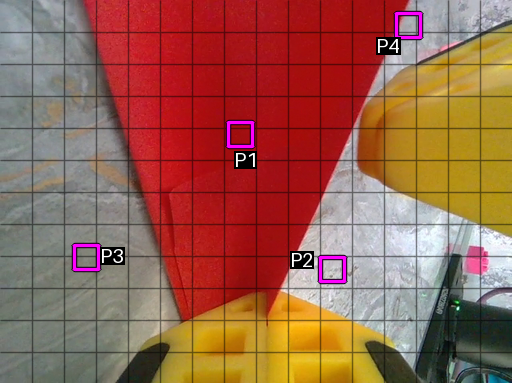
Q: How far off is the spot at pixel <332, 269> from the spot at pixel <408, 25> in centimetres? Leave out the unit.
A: 19.4
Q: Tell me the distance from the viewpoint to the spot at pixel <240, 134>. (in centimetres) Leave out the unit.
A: 8.4
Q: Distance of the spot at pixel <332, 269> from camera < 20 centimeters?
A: yes
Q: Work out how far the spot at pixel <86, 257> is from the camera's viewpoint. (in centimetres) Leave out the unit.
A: 6.3
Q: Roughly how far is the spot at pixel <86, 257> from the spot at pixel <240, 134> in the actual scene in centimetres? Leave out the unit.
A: 4.6
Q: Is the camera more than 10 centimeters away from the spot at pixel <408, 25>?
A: yes
